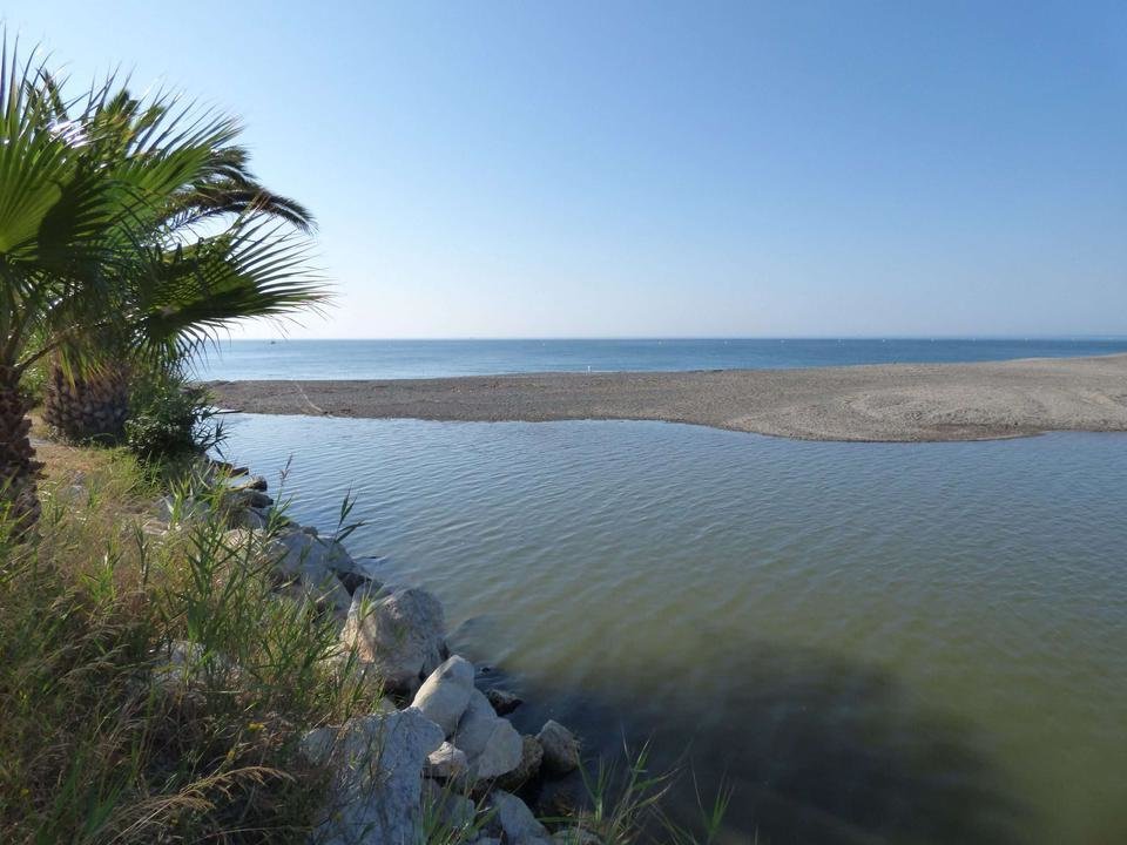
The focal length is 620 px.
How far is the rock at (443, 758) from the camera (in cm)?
407.8
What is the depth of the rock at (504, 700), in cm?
576.2
